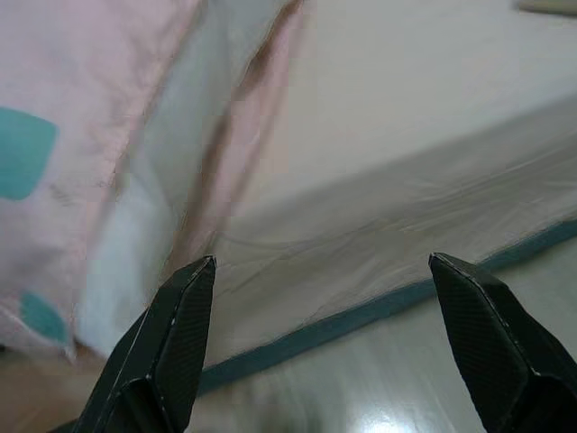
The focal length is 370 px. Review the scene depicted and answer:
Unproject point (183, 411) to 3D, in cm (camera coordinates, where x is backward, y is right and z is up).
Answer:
(-7.9, -2.3, -4.4)

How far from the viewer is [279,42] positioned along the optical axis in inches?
12.50

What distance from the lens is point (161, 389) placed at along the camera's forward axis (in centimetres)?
7.0

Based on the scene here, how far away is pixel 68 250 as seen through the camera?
0.611 feet

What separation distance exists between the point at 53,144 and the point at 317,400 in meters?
0.55

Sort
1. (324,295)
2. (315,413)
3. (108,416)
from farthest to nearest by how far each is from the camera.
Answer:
(315,413) → (324,295) → (108,416)

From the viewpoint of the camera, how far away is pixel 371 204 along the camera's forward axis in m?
0.32

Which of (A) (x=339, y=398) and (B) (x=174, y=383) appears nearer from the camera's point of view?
(B) (x=174, y=383)

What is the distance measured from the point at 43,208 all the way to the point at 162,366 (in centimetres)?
15.2

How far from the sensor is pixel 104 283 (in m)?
0.19

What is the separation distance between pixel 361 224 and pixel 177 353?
0.26 metres

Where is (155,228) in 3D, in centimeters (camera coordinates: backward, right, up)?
(-18.4, -6.7, -0.9)

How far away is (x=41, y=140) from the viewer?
7.09 inches

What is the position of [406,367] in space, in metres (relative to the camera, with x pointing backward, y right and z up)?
(-0.594, 0.195, -0.257)

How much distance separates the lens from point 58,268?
19.1 cm

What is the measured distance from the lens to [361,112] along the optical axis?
338mm

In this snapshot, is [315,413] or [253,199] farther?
[315,413]

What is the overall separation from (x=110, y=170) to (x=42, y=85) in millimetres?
59

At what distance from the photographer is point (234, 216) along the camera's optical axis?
278 millimetres

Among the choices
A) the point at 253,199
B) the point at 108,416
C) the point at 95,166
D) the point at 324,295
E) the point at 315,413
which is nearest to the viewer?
the point at 108,416

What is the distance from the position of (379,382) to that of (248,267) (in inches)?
15.75
